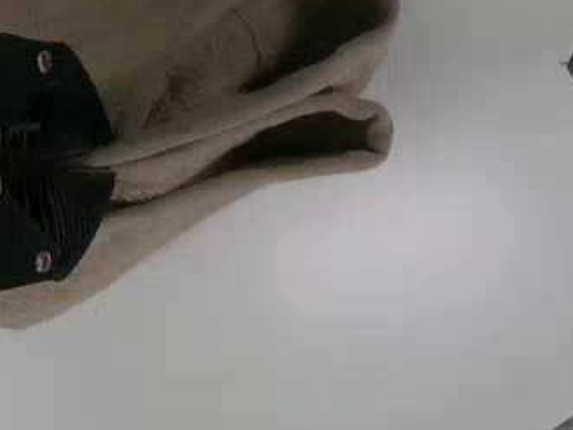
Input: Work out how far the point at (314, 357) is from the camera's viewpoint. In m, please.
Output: 0.483 m
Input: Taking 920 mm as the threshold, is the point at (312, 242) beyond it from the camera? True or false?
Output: false
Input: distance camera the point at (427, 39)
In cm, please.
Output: 41.3 cm
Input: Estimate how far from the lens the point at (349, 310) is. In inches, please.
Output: 18.9 in
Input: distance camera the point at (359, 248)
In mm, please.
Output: 460 mm
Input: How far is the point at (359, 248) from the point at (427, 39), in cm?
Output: 14.4 cm
